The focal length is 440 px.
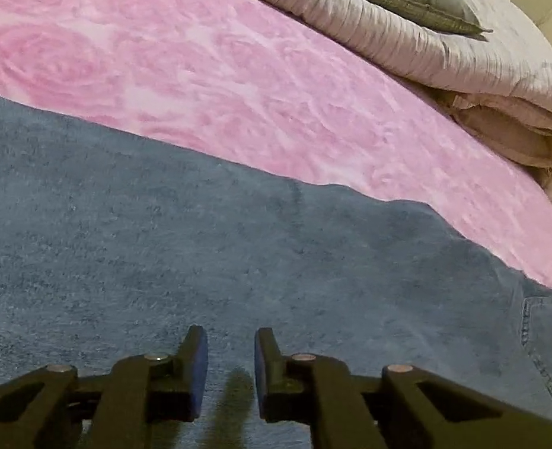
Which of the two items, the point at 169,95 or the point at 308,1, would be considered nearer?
the point at 169,95

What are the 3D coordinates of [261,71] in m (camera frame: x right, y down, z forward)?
(-0.014, -0.173, 0.477)

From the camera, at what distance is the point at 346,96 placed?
58.1 cm

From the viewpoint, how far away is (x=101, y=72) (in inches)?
11.90

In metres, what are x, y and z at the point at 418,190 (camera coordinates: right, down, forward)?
(0.166, -0.040, 0.494)

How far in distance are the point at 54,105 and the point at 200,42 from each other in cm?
24.3

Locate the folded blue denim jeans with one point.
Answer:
(66, 232)

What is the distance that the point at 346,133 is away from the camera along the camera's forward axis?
1.596 feet

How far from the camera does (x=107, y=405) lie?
75 millimetres

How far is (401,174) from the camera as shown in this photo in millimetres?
496

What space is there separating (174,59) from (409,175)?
11.81 inches

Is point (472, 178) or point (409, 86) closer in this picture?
point (472, 178)

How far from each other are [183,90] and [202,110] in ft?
0.09

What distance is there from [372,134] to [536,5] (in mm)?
1344

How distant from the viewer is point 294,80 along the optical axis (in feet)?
1.69

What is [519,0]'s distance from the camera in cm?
137.3

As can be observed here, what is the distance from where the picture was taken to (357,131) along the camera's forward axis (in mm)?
515

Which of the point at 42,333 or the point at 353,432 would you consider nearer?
the point at 353,432
